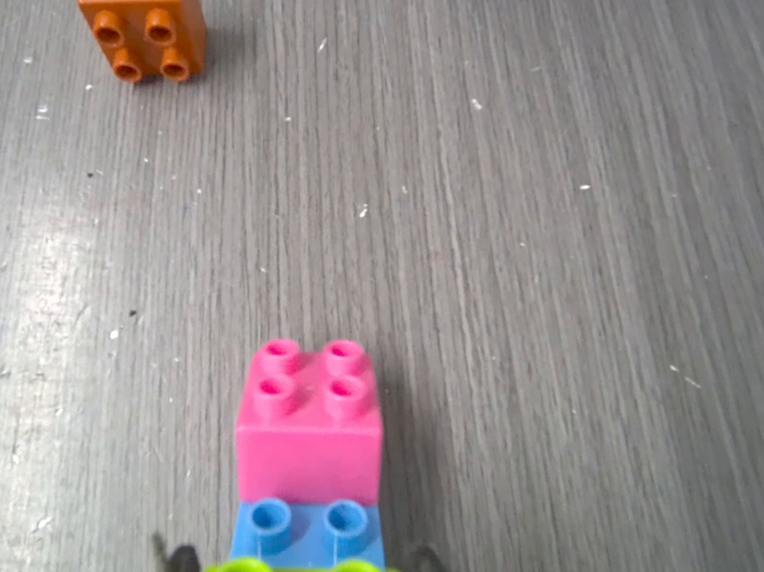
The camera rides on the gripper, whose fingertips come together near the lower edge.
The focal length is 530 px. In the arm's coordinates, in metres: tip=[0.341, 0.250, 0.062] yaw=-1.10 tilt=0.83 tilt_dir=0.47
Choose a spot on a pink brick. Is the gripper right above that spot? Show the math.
Pink brick: pixel (306, 426)
Spot straight below the gripper: (325, 569)
Error right in the picture: about -0.004 m
Error up in the picture: about 0.023 m
Picture right, in the arm's axes = (cos(yaw), sin(yaw)) = (cos(-1.10), sin(-1.10)) = (0.454, -0.891)
Picture up, in the arm's axes = (-sin(yaw), cos(yaw)) = (0.891, 0.454)
Move = error right * picture right + error up * picture up = -0.004 * (0.454, -0.891) + 0.023 * (0.891, 0.454) = (0.019, 0.014) m
Target = tip + move = (0.341, 0.250) + (0.019, 0.014) = (0.360, 0.264) m
Length of the move = sqrt(0.019^2 + 0.014^2) = 0.024 m
Lined up (within 0.02 m)? 0.024 >= 0.02, so no
